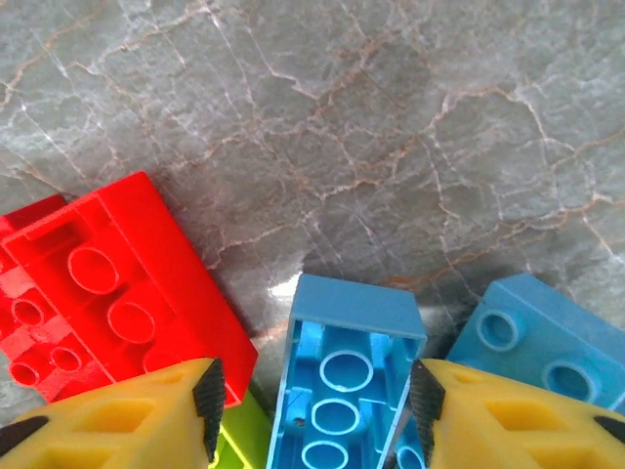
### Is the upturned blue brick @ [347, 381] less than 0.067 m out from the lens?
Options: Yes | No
No

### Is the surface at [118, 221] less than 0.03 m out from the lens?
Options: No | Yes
No

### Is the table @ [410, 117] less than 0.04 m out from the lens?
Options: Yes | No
No

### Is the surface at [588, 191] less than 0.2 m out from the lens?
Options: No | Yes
Yes

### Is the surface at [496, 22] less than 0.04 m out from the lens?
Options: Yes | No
No

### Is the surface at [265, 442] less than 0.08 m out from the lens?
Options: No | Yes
No

